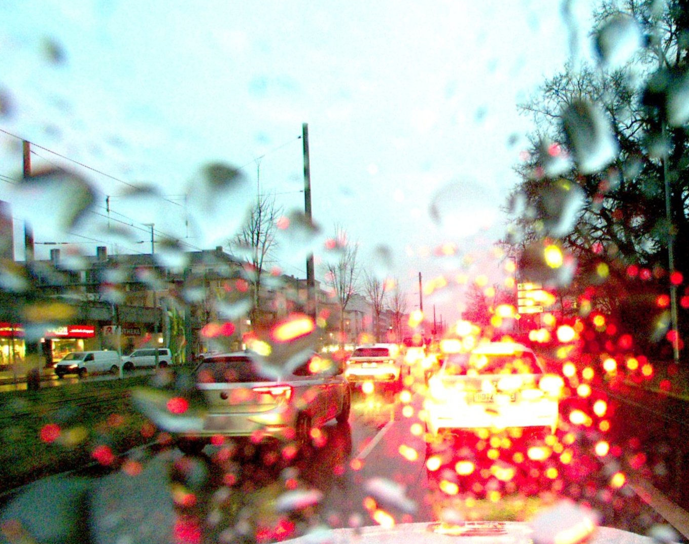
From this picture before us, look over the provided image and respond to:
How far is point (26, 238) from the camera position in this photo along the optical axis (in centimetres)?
2312

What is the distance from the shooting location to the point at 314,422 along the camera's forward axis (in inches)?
296

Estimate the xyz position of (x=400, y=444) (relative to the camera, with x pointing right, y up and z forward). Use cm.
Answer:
(69, -210, 592)

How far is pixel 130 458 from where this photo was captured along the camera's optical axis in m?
6.87

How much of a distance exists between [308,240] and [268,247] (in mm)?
5197

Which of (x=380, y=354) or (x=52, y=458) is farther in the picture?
(x=380, y=354)

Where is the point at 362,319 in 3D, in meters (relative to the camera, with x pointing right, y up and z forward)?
(0.66, -1.50, 16.11)

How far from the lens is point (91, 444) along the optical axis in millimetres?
7708

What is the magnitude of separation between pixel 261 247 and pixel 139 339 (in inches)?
2126

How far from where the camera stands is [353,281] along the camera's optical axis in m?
26.0

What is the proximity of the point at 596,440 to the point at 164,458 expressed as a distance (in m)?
5.37

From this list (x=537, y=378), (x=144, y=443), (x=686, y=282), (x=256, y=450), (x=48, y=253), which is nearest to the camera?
(x=537, y=378)

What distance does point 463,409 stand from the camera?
5.85 metres

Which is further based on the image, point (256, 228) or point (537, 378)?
point (256, 228)

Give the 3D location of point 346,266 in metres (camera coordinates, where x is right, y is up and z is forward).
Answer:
(0.29, 0.22, 24.82)

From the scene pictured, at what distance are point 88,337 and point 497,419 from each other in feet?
193

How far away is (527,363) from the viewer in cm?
580

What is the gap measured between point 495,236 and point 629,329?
18843mm

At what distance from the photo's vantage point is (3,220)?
74.8 meters

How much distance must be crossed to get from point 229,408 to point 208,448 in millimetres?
549

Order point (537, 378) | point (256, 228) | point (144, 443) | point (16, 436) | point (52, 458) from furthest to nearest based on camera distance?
point (256, 228)
point (16, 436)
point (144, 443)
point (52, 458)
point (537, 378)

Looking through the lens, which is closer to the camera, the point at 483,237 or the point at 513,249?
the point at 513,249

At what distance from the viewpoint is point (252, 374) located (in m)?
6.71
